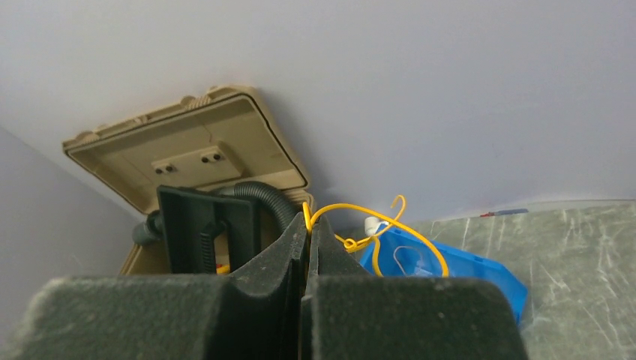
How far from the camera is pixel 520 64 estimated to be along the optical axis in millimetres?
410

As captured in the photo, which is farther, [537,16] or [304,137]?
[304,137]

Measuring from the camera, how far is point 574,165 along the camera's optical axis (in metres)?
0.526

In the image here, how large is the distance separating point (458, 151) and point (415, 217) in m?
0.206

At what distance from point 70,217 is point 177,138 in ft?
1.205

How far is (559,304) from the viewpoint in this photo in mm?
503

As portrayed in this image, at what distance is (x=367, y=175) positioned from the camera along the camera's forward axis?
630 mm

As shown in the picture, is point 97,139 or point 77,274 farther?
point 77,274

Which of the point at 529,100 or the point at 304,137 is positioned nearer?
the point at 529,100

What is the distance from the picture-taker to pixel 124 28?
1.498ft

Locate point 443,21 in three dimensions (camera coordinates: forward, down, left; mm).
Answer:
(385, -187, -143)

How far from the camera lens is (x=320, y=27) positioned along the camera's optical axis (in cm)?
41.6

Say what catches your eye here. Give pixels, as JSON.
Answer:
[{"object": "thin yellow wire", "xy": [400, 224]}, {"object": "blue bin", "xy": [480, 274]}]

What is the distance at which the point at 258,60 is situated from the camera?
0.467 meters

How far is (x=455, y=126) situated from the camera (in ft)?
1.658

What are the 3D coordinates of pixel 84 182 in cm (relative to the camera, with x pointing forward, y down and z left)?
(77.3, 1.0, 57.4)

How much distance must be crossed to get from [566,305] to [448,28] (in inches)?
17.82

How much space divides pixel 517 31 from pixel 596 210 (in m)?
0.389
